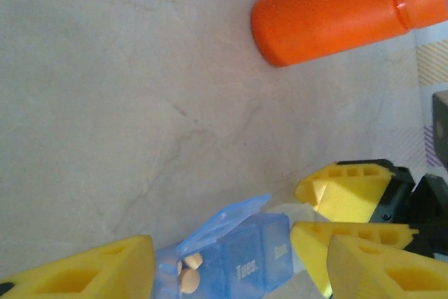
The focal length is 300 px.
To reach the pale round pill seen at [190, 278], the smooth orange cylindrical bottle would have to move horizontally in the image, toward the left.
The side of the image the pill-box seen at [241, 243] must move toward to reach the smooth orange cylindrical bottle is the right.
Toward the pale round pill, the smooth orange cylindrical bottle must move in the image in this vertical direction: down.
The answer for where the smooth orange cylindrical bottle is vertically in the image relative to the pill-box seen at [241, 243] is up.
